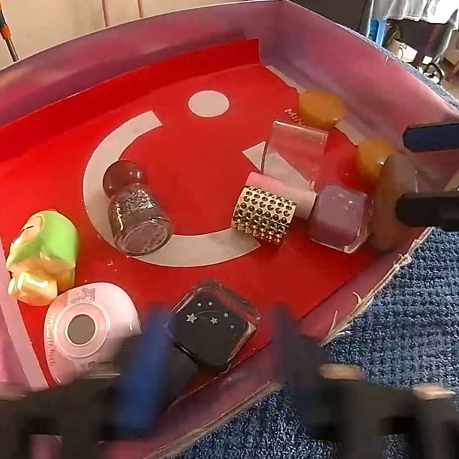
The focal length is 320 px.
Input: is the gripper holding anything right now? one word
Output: Nothing
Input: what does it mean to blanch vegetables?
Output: boil briefly, then chill in ice water
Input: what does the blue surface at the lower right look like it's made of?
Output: It looks like a woven or textured fabric.
Input: Can you tell how far the black star bottle at (x=212, y=331) is from the camera in millimetres?
Output: The black star bottle at (x=212, y=331) is at a depth of 125 millimeters.
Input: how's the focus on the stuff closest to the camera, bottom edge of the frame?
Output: blurry, out of focus
